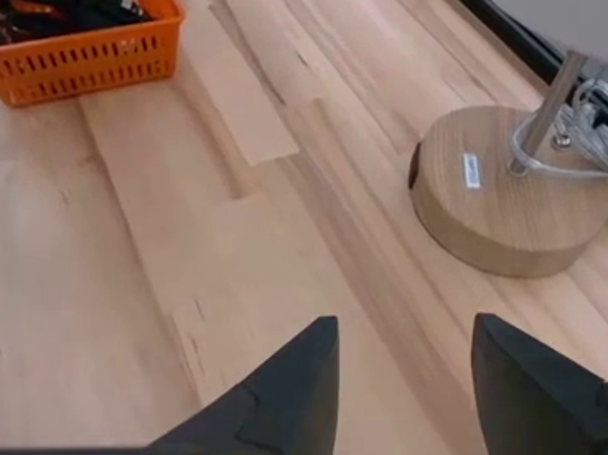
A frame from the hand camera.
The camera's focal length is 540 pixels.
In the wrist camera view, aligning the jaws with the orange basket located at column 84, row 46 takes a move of 20.5cm left and 5.6cm up.
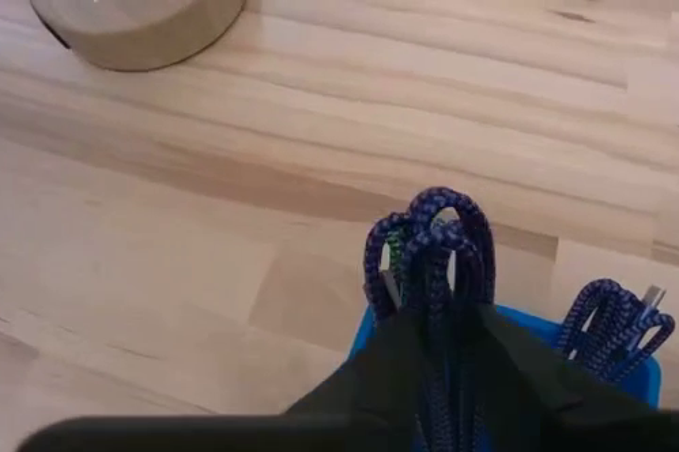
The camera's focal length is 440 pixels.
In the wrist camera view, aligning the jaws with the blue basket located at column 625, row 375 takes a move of 6.6cm right and 3.9cm down.
